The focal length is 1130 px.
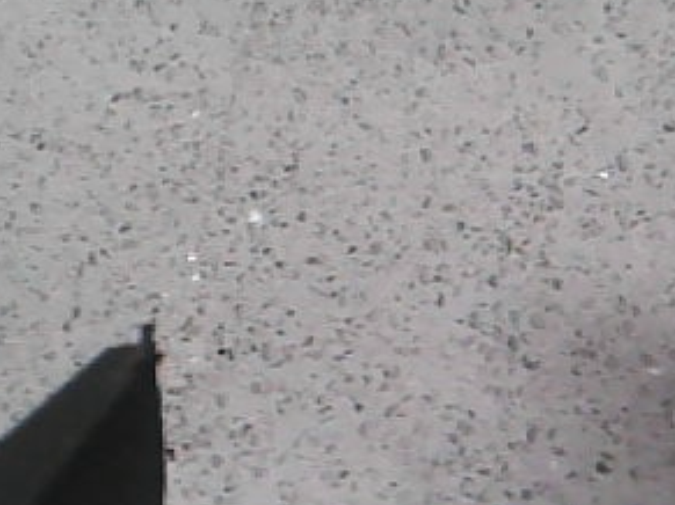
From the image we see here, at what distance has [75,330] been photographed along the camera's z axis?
283 mm

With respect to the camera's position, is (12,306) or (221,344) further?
(12,306)

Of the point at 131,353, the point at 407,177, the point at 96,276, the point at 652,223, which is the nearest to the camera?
the point at 131,353

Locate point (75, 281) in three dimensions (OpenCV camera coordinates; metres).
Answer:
(-0.062, 0.006, 0.286)

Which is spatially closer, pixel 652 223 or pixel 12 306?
pixel 652 223

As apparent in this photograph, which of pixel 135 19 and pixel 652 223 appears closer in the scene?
pixel 652 223

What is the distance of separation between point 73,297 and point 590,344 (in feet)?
0.408

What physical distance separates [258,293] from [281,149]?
0.035m

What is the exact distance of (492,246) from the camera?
0.252m

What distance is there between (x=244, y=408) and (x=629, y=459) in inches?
3.37

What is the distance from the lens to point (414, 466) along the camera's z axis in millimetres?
248

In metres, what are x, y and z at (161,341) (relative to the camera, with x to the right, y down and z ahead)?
(-0.040, 0.020, 0.275)

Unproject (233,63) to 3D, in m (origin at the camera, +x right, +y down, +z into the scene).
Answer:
(-0.026, -0.047, 0.285)

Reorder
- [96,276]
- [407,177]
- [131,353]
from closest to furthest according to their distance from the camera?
[131,353] → [407,177] → [96,276]

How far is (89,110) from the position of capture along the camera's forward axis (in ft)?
0.971

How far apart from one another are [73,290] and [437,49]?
0.104m

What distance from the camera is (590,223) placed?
0.245m

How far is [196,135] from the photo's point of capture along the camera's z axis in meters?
0.284

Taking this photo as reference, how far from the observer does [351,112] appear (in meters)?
0.271

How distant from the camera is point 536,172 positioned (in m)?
0.252

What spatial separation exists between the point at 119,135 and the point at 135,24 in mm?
30

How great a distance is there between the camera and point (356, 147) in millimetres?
269
